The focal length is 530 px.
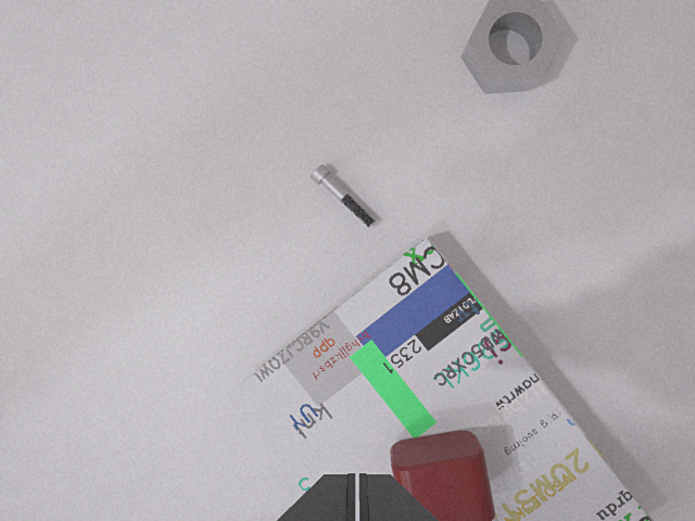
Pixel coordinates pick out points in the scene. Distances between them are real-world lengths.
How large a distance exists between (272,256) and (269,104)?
79 mm

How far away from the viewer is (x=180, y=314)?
0.279 m

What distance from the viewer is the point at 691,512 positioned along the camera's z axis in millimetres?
268

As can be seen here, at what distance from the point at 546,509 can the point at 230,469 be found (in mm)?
159

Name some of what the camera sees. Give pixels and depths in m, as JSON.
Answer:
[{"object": "charger", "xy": [445, 474], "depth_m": 0.219}, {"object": "nut", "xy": [526, 25], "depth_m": 0.256}, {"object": "bolt", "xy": [341, 193], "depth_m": 0.266}, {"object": "book", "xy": [425, 385], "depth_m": 0.252}]

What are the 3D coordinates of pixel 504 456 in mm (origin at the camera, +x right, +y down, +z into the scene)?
(75, 93, 251)

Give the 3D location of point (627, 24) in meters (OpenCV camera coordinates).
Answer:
(0.140, -0.118, 0.264)

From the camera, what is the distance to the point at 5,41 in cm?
28.1

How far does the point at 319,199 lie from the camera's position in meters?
0.274

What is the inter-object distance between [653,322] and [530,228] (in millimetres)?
78

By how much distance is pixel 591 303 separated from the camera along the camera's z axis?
0.880 ft

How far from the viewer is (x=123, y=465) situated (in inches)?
11.15

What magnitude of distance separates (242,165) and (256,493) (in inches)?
6.82

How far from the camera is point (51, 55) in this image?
0.917 ft

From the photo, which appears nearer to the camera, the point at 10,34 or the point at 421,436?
the point at 421,436

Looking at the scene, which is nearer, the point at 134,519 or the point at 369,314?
the point at 369,314

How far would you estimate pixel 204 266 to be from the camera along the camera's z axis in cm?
27.8
